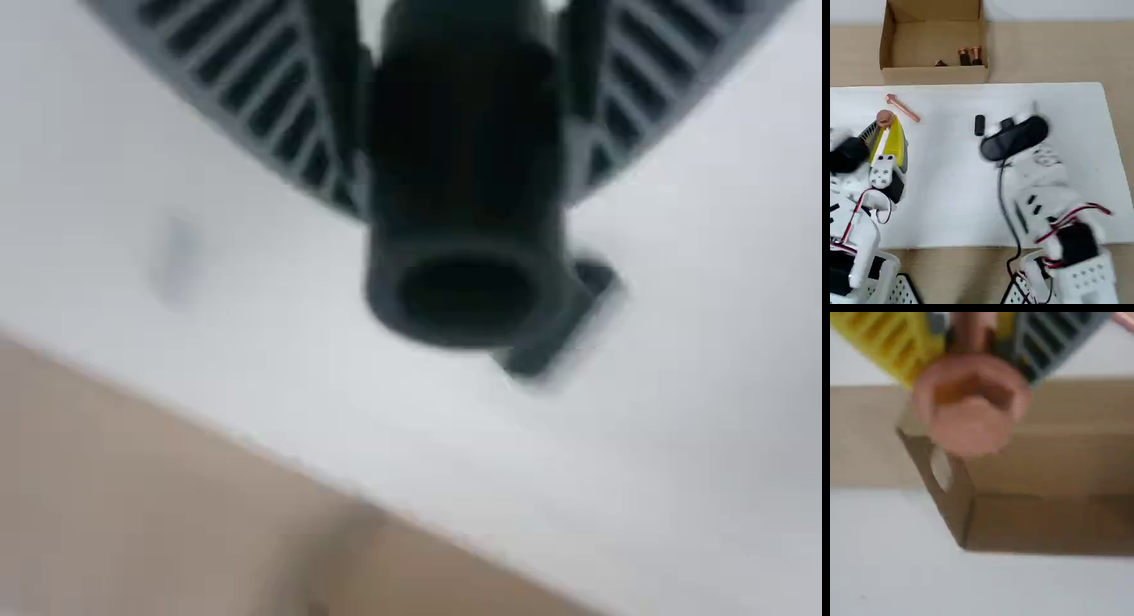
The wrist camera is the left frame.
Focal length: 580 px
Prompt: How far is point (511, 60) located from point (489, 156) (cm)? Leave out the unit.
Response: 1.6

Prompt: Compute the depth of point (489, 156) in camera coordinates. Answer in cm. Leave out the unit.
Response: 8.2

Prompt: Point (517, 74) is how far from the camera (cm)? Leave out the unit.
Response: 8.5

Prompt: Is point (511, 60) less than 6.4 cm away from where the picture was taken? Return a boolean.
Response: false

